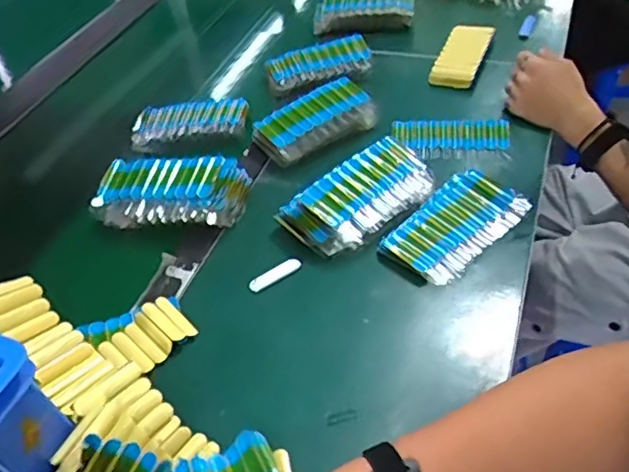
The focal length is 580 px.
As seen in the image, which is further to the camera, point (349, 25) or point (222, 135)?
point (349, 25)

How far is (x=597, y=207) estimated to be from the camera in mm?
988

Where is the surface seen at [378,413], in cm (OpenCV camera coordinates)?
(6.6, 18.3, 58.8)

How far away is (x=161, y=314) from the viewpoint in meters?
0.599

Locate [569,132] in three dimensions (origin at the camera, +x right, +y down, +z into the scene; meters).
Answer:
(0.369, -0.149, 0.831)

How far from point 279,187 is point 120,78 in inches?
64.22

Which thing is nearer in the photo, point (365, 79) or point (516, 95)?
point (516, 95)

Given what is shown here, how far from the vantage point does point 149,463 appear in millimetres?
453

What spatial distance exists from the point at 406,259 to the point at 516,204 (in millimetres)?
148

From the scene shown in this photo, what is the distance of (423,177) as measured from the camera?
0.695 meters

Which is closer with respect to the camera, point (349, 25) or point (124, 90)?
point (349, 25)

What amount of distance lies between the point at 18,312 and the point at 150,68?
1.798 meters

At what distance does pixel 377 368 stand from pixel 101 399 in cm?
27.0

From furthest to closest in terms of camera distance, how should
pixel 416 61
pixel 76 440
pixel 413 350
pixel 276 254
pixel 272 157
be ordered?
1. pixel 416 61
2. pixel 272 157
3. pixel 276 254
4. pixel 413 350
5. pixel 76 440

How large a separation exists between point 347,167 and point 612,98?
1.951m

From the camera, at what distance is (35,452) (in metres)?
0.458

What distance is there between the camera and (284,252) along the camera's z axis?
665 millimetres

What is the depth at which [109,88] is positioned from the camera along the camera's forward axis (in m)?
2.156

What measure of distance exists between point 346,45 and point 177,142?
307 millimetres

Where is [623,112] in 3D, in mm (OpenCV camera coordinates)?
(1272, -505, 2353)

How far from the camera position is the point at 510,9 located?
1.018m

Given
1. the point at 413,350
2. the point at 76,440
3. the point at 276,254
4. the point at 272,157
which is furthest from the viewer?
the point at 272,157

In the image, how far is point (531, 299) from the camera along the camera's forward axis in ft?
2.964
